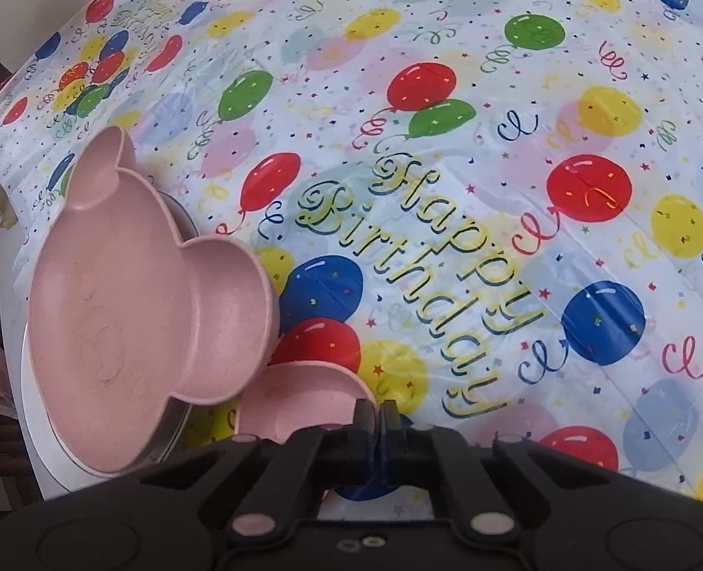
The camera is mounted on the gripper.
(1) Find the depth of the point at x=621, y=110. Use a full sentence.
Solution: The distance from the camera to the point at x=621, y=110 is 195 mm.
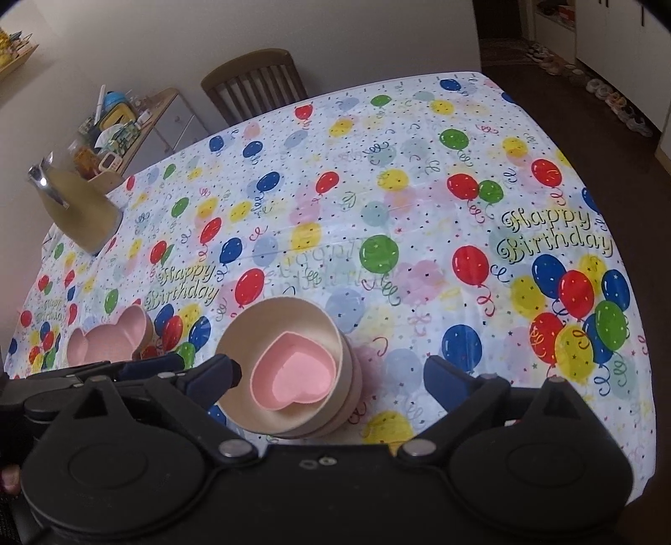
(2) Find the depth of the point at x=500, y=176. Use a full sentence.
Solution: The distance from the camera to the point at x=500, y=176 is 345 mm.
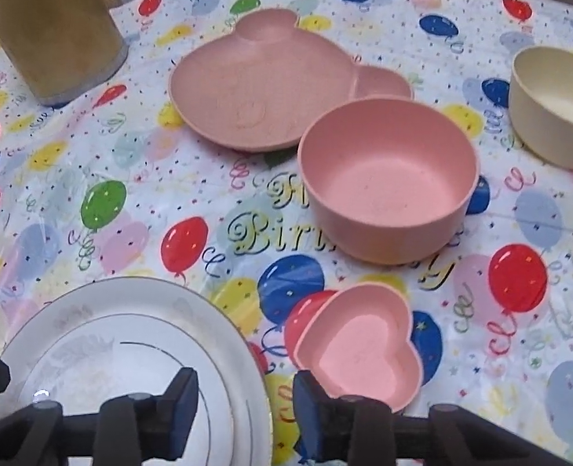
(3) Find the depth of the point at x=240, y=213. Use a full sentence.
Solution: The distance from the camera to the point at x=240, y=213 is 314 mm.
